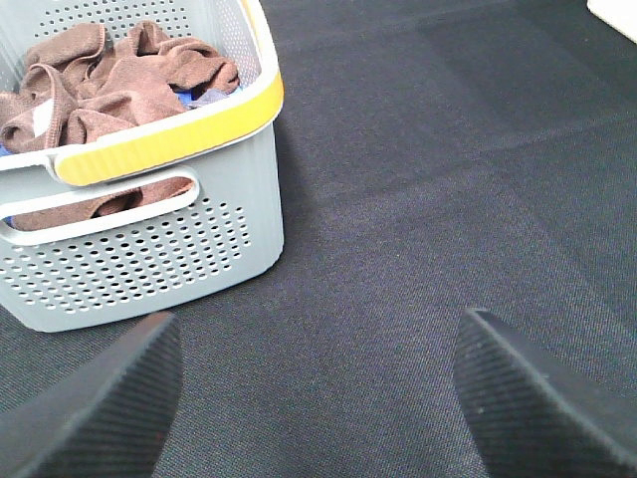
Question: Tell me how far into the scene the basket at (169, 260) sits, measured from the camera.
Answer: Roughly 36.2 cm from the viewpoint.

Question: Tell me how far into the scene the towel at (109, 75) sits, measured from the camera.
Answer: Roughly 52.9 cm from the viewpoint.

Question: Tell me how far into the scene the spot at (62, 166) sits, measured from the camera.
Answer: Roughly 26.8 cm from the viewpoint.

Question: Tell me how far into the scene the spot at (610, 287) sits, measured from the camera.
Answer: Roughly 41.0 cm from the viewpoint.

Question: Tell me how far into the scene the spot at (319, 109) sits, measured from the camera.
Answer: Roughly 58.7 cm from the viewpoint.

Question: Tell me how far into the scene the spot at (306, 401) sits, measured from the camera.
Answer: Roughly 35.8 cm from the viewpoint.

